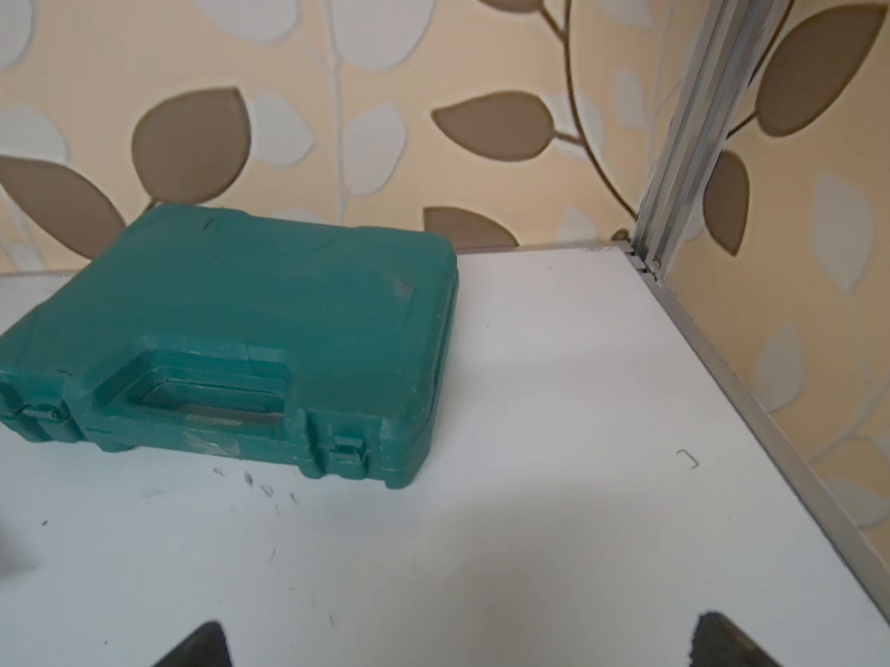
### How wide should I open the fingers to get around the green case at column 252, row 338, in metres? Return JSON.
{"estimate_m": 0.241}

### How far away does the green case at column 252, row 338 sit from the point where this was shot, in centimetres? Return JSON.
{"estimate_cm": 26.1}

